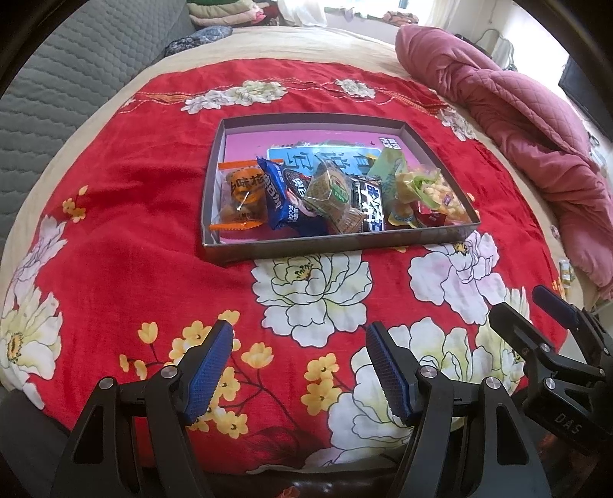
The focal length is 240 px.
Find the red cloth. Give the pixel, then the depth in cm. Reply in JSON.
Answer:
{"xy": [134, 249], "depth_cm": 18.3}

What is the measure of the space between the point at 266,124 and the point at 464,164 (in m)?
0.353

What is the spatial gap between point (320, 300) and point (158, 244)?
165mm

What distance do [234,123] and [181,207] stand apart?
15.7cm

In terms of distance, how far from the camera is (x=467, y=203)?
240mm

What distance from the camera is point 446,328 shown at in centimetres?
18.8

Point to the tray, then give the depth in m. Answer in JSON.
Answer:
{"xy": [345, 247], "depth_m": 0.209}

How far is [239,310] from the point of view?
0.599 feet

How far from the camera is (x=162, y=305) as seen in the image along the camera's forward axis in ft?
0.554

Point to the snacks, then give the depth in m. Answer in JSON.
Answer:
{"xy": [330, 195], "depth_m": 0.187}

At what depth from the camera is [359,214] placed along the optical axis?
8.30 inches

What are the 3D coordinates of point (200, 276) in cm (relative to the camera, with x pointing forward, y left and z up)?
(18.5, 8.4, -1.1)

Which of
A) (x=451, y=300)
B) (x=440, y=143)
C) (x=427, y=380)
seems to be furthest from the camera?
(x=440, y=143)

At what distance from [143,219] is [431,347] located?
1.062 feet

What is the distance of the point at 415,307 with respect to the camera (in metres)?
0.200

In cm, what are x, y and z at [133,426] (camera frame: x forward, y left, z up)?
(5.7, 6.5, -6.3)

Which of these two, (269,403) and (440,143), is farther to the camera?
(440,143)

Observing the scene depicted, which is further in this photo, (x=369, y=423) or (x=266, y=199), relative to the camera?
(x=266, y=199)

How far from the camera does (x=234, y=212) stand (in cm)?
20.7

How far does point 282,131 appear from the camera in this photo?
31.2 cm
